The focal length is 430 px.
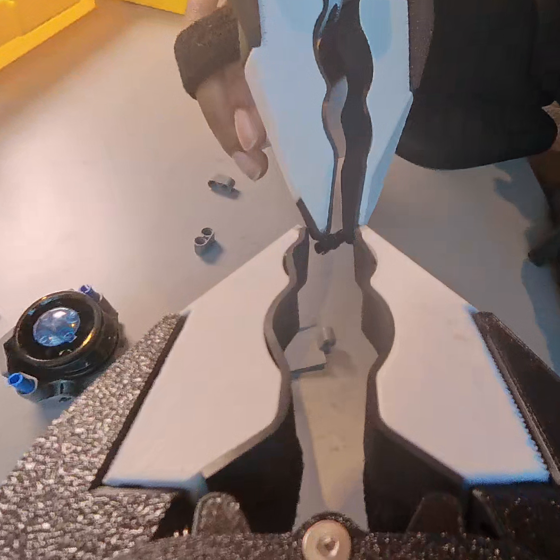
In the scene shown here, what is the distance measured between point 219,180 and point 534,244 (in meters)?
0.220

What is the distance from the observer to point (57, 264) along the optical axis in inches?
9.39

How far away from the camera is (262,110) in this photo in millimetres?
147

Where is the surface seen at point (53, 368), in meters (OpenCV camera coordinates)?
(-0.081, 0.032, 0.172)

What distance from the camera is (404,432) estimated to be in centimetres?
6.8

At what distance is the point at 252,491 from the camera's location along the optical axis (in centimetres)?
7.2

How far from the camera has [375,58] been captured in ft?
0.515

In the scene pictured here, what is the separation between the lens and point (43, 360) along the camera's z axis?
170mm

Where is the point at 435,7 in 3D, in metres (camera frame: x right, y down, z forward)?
(0.112, -0.194, 0.289)

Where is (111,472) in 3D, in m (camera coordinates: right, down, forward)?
(-0.024, 0.029, 0.069)

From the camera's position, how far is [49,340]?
173 millimetres

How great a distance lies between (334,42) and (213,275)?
13.0 centimetres

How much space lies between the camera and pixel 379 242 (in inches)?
4.74

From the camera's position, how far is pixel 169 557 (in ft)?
0.176
